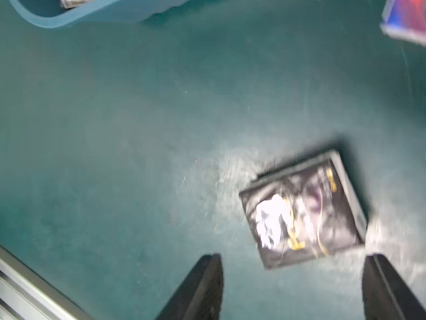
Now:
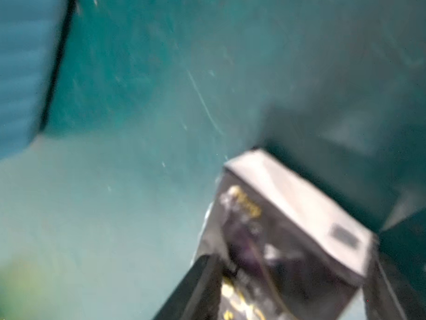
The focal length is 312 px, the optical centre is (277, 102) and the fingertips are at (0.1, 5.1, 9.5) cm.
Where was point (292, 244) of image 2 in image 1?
[343, 212]
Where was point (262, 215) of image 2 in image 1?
[336, 192]
